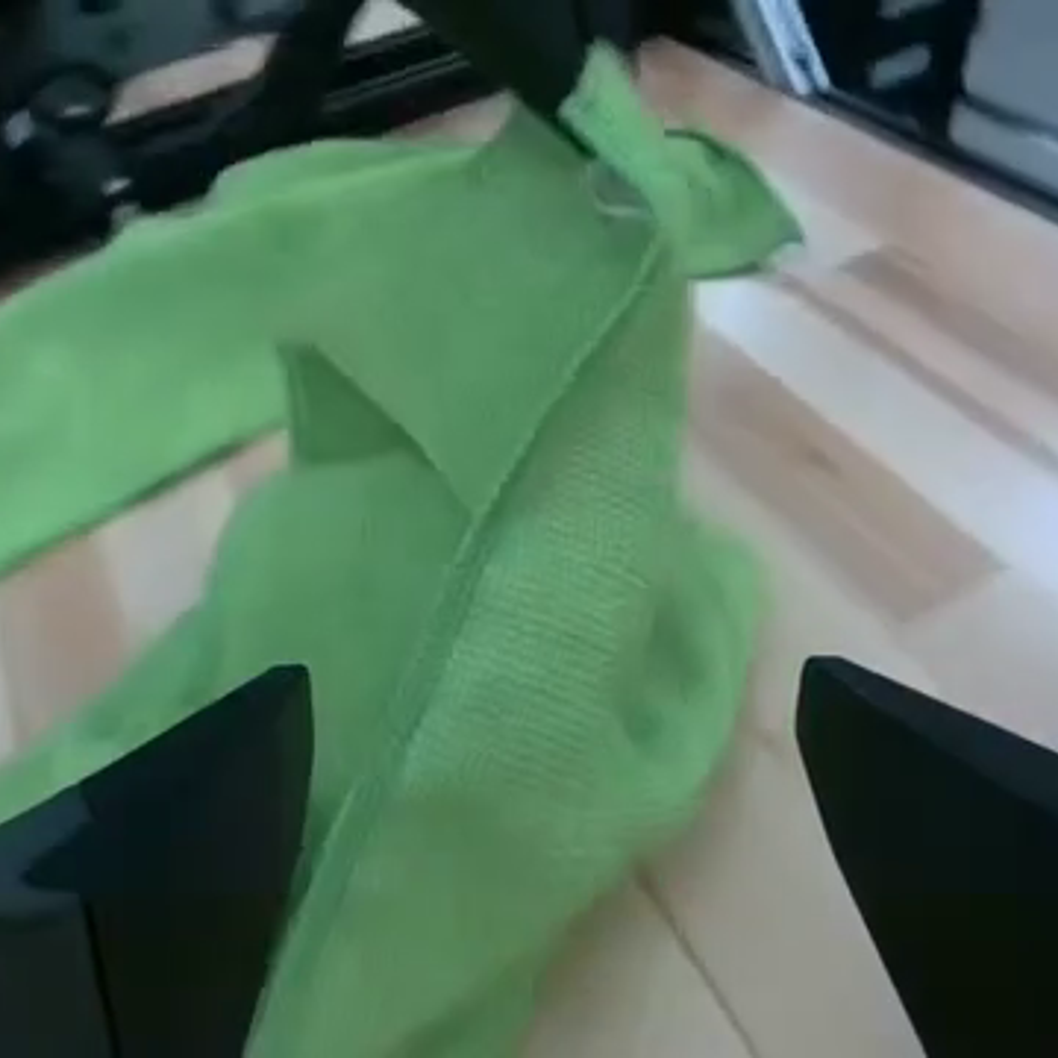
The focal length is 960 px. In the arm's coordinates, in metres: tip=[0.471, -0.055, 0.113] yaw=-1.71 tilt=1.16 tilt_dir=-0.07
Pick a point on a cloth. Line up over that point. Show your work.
Cloth: pixel (512, 589)
Spot straight below the gripper: (607, 1048)
Offset right in the image ≈ -0.005 m
Offset up in the image ≈ 0.037 m
Image right, in the arm's axes = (cos(yaw), sin(yaw)) = (cos(-1.71), sin(-1.71)) = (-0.139, -0.990)
Image up, in the arm's axes = (-sin(yaw), cos(yaw)) = (0.990, -0.139)
Move = offset right * image right + offset up * image up = -0.005 * (-0.139, -0.990) + 0.037 * (0.990, -0.139) = (0.037, 0.000) m
Target = tip + move = (0.471, -0.055) + (0.037, 0.000) = (0.508, -0.055) m
Length of the move = sqrt(0.037^2 + 0.000^2) = 0.037 m
Lined up already (within 0.02 m)? 0.037 >= 0.02, so no
